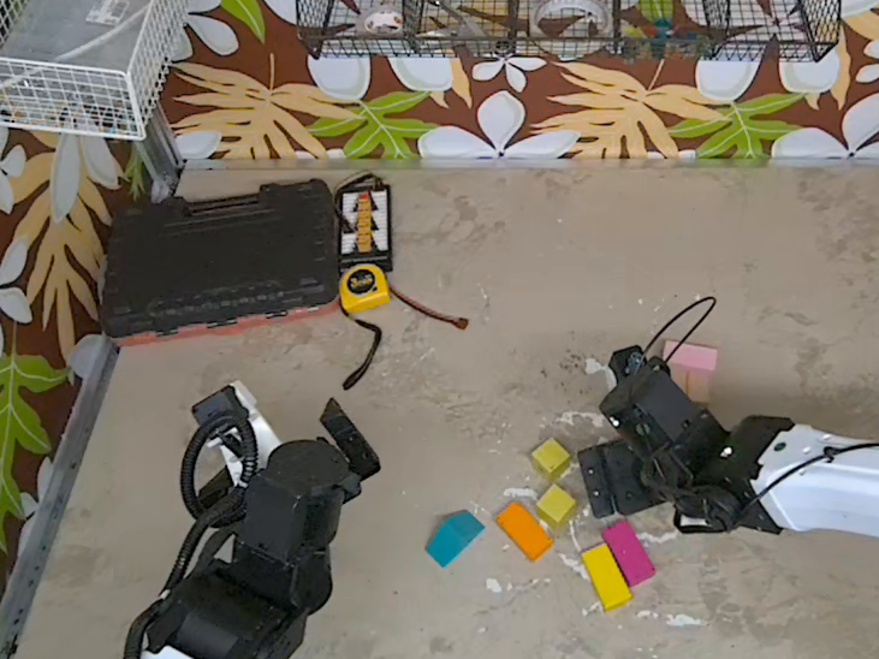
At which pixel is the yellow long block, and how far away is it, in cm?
(607, 577), 86.6 cm
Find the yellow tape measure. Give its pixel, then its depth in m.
(363, 288), 1.066 m
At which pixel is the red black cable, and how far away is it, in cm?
(461, 321), 106.6 cm
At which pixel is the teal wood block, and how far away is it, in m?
(457, 533), 0.881 m
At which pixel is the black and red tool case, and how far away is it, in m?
(171, 263), 1.065 m
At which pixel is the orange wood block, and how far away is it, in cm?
(512, 517), 90.2 cm
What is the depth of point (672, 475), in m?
0.73
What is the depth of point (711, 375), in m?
0.99
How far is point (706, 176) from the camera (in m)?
1.22
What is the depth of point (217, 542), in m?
0.63
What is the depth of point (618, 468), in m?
0.82
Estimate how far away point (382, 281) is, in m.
1.07
